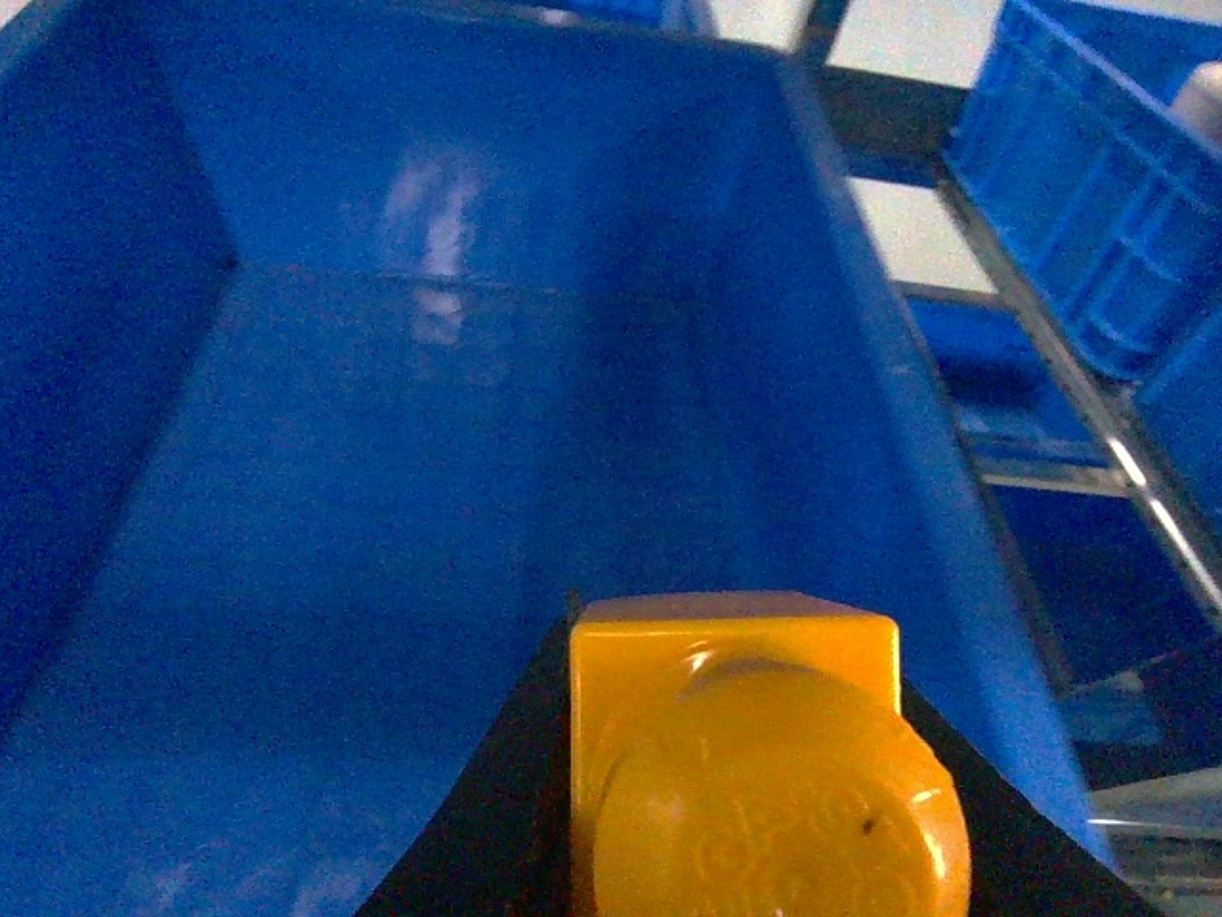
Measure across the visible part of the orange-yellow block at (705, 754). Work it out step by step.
Real size ≈ 3.1 cm
Edges: (571, 754), (934, 754)
Size in pixels = 934 - 571 = 363 px
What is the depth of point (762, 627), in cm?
7.3
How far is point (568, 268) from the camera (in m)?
0.512
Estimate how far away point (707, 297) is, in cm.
51.2
